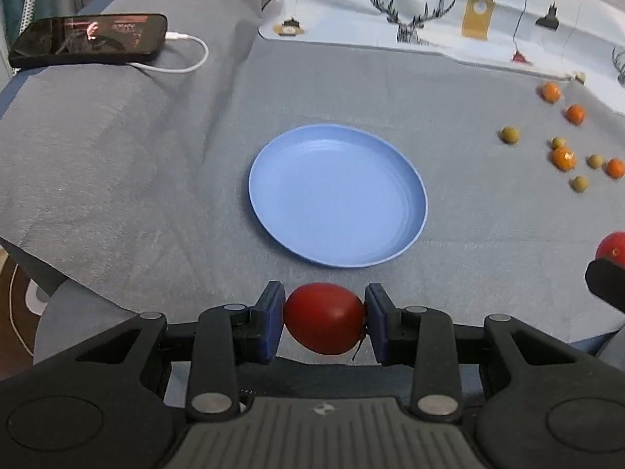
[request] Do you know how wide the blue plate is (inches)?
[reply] 7.9 in
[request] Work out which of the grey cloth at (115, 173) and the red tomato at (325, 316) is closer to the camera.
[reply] the red tomato
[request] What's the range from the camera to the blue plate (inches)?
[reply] 17.5 in
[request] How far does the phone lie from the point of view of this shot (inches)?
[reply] 12.0 in
